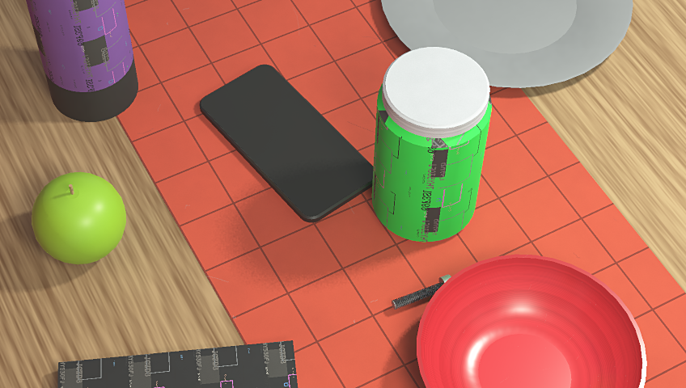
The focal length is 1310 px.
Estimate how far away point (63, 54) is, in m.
1.05
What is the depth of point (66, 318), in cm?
101.1
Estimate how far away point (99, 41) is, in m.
1.05
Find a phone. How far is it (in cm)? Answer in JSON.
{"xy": [288, 142], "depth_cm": 110.2}
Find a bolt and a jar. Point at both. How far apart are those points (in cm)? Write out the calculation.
Bolt: pixel (419, 294), depth ≈ 101.5 cm
Jar: pixel (429, 143), depth ≈ 94.8 cm
Gap in the image plane ≈ 11.4 cm
Depth gap = 101.5 − 94.8 = 6.7 cm
Distance = √(gap in the image plane² + depth gap²) = √(11.4² + 6.7²) = 13.2 cm
